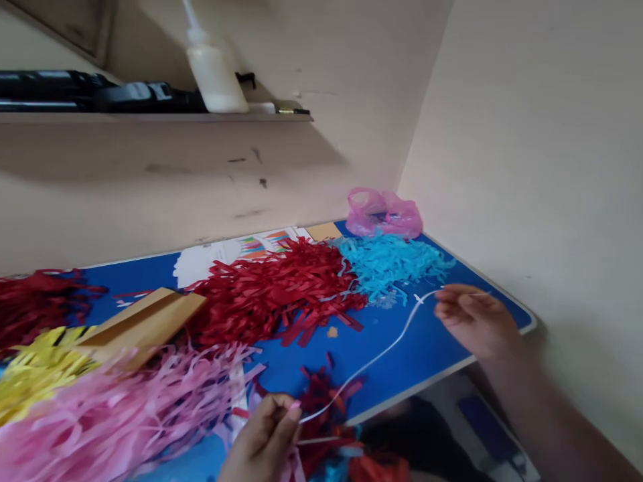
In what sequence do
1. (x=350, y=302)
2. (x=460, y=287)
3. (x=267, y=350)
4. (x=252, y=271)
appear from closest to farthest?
(x=460, y=287)
(x=267, y=350)
(x=350, y=302)
(x=252, y=271)

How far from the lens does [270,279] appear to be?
494 mm

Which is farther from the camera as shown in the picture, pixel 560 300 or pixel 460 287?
pixel 560 300

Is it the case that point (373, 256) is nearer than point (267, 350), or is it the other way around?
point (267, 350)

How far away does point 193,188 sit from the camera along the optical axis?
0.532m

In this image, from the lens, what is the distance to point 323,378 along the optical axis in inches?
13.78

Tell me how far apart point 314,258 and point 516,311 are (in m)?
0.490

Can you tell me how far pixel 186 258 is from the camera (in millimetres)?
621

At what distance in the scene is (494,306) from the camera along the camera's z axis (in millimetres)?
232

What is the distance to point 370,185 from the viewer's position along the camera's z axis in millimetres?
662

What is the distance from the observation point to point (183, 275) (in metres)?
0.570

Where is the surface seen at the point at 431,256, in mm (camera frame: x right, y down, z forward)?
(278, 51, 501)

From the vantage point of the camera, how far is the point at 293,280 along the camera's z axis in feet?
1.603

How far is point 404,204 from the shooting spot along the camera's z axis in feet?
2.007

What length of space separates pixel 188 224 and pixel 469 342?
0.684 meters

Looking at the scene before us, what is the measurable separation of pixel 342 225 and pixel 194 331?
0.500 meters

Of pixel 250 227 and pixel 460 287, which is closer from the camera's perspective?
pixel 460 287

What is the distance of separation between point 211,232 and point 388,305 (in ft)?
1.796

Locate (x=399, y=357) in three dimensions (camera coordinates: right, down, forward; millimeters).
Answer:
(149, 297, 387)

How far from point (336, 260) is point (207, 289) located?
0.303 metres

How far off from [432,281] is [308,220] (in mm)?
453

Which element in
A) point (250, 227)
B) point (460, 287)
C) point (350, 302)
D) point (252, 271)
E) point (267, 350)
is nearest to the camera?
point (460, 287)

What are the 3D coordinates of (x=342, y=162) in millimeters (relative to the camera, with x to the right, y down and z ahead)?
(61, -290, 584)
